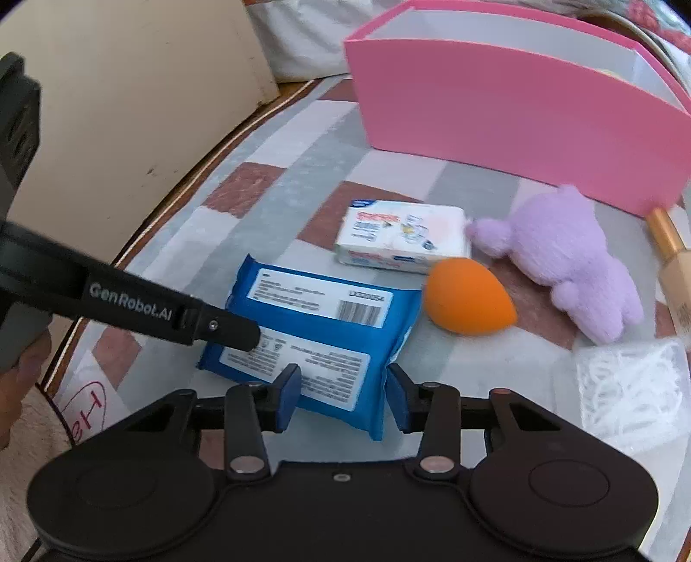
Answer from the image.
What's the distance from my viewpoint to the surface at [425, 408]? ~92 mm
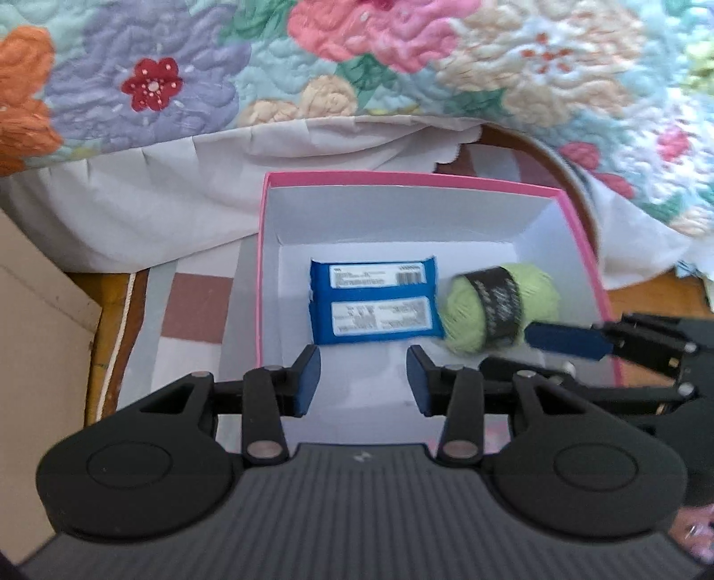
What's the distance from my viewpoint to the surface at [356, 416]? ~268 mm
